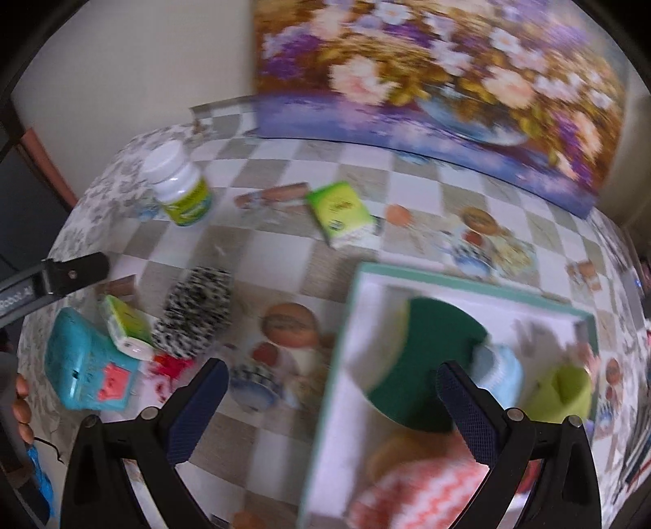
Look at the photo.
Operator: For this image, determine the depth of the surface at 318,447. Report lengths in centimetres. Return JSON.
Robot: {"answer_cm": 15.3}
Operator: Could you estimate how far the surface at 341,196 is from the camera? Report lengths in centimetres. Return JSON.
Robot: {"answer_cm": 24.0}
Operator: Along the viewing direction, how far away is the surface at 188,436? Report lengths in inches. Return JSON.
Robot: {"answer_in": 2.5}
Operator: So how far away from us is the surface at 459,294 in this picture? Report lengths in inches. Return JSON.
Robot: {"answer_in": 8.0}
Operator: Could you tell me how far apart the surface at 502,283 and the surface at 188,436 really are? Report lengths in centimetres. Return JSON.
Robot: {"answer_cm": 28.4}
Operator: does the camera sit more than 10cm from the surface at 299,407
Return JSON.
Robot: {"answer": true}
